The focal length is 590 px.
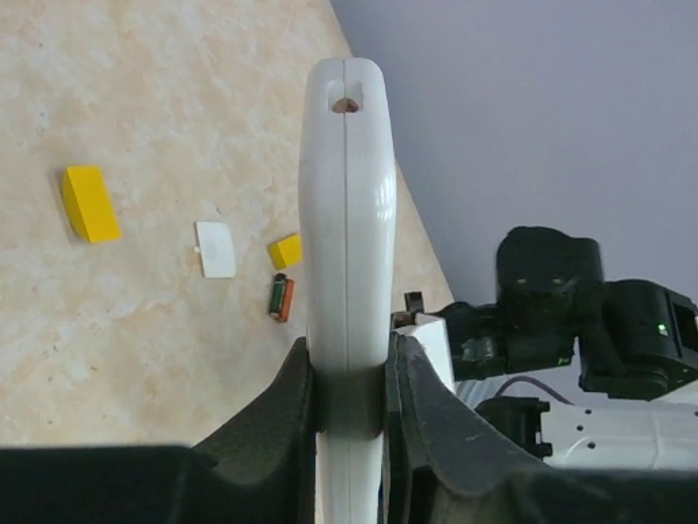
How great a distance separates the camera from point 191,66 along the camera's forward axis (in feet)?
1.78

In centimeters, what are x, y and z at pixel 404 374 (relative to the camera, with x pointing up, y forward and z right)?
(-2.4, 12.2, 1.2)

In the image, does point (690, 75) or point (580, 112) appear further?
point (580, 112)

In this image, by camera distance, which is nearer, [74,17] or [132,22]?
[74,17]

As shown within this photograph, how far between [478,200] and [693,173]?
0.28m

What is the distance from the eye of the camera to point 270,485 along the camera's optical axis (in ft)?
0.21

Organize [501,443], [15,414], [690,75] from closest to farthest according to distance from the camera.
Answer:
[501,443] < [15,414] < [690,75]

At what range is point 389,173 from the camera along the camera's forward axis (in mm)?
101

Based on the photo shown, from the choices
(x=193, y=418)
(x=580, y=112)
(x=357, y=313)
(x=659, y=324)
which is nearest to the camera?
(x=357, y=313)

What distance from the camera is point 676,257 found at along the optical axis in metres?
0.77

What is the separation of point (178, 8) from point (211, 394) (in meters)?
0.35

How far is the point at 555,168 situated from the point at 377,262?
2.489ft

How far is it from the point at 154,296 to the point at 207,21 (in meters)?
0.29

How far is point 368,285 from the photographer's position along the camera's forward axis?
0.353 ft

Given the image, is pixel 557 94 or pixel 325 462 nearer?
pixel 325 462

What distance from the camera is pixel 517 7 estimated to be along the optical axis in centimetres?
75.5

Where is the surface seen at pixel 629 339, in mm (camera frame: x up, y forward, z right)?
(-54, 404, 196)

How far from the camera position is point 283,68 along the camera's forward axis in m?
0.67

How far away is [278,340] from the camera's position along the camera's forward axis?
0.54 m

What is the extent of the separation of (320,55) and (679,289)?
0.57 metres

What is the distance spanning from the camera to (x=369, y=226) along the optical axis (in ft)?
0.33

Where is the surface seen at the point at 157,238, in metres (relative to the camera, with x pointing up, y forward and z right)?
(0.018, 0.458, -0.148)

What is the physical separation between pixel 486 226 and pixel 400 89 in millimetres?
238
